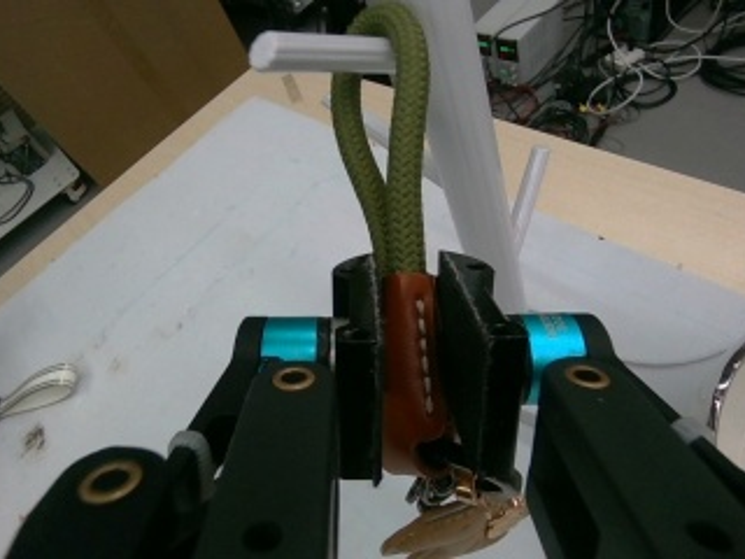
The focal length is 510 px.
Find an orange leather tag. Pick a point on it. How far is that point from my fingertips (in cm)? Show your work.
Where the fingertips would meet: pixel (395, 317), depth ≈ 11.2 cm
Orange leather tag: pixel (415, 413), depth ≈ 9.3 cm
Forward = object depth - fingertip depth = 9.3 - 11.2 = -1.9 cm
Right of the fingertips ≈ 0.2 cm
Down from the fingertips ≈ 1.6 cm
Straight-line distance = √(forward² + right² + down²) = √((-1.9)² + 0.2² + 1.6²) = 2.5 cm
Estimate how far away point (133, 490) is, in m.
0.05
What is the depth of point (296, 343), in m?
0.09
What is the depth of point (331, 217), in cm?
38.4
